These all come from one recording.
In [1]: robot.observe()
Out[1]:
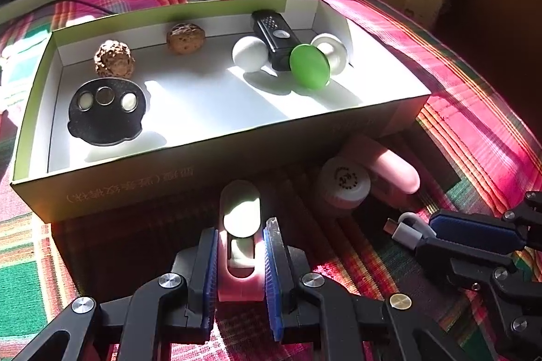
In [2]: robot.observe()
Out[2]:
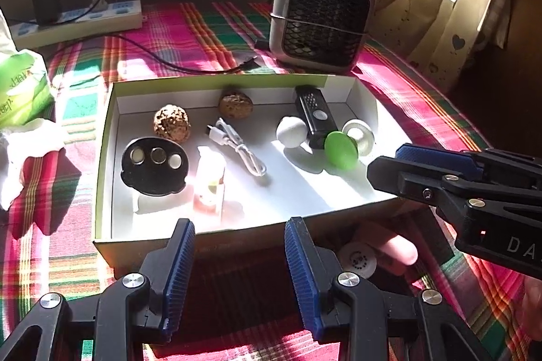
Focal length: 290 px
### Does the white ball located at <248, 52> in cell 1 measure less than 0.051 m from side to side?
Yes

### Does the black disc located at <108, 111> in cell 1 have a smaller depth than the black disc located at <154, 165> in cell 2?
Yes

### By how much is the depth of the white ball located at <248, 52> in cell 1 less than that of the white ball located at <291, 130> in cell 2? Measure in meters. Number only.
0.036

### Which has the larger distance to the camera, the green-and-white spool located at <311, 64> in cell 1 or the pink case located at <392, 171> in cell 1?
green-and-white spool

